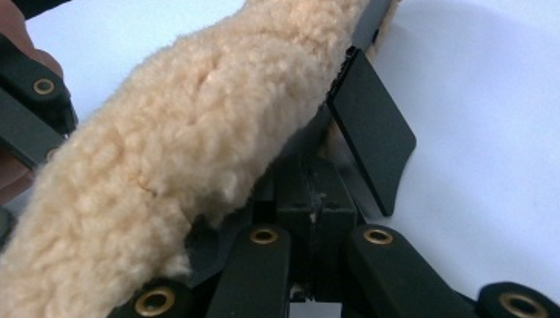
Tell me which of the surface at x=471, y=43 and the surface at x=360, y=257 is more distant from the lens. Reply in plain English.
From the camera's viewpoint, the farther of the surface at x=471, y=43 and the surface at x=360, y=257 is the surface at x=471, y=43.

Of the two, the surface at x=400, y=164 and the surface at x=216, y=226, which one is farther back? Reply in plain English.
Given the surface at x=400, y=164 and the surface at x=216, y=226, the farther one from the lens is the surface at x=400, y=164.

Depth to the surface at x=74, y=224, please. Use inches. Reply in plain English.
The estimated depth of the surface at x=74, y=224 from the camera is 2.9 inches.

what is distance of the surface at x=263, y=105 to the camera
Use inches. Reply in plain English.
The photo places the surface at x=263, y=105 at a depth of 2.8 inches.

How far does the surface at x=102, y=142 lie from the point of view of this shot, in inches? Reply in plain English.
The distance between the lens and the surface at x=102, y=142 is 3.1 inches.

